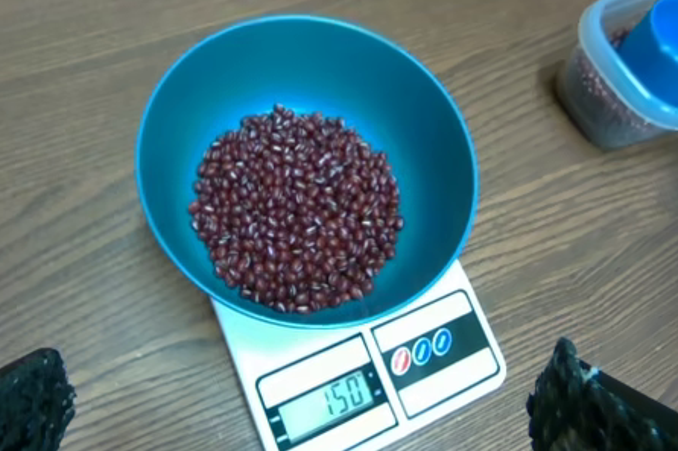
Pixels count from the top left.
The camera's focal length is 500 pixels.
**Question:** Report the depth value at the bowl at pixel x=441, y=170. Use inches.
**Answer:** Approximately 10.7 inches.

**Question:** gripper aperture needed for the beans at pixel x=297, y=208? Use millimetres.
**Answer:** Approximately 120 millimetres.

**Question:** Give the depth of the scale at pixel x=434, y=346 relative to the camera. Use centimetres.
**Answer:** Approximately 29.6 centimetres.

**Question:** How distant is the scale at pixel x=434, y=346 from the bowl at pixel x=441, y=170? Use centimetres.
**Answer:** Approximately 10.7 centimetres.

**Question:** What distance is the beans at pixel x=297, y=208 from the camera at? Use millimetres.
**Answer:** Approximately 274 millimetres.

